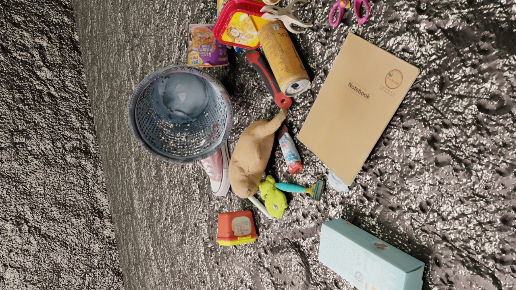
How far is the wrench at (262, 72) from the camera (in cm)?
81.7
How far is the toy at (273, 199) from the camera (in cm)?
82.2
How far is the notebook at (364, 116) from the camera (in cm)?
59.9
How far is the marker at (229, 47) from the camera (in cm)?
91.7
